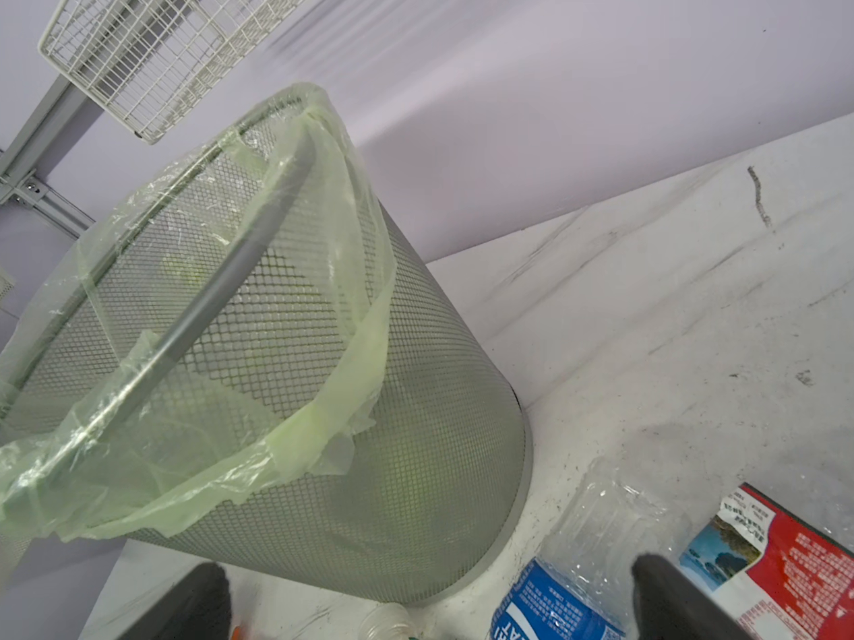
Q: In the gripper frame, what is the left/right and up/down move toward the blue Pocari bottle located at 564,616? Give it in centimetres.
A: right by 7.4 cm; down by 15.0 cm
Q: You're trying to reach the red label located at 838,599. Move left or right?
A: right
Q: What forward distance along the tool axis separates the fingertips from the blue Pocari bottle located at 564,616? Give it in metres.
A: 0.090 m
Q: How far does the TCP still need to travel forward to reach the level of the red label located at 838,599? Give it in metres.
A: 0.064 m
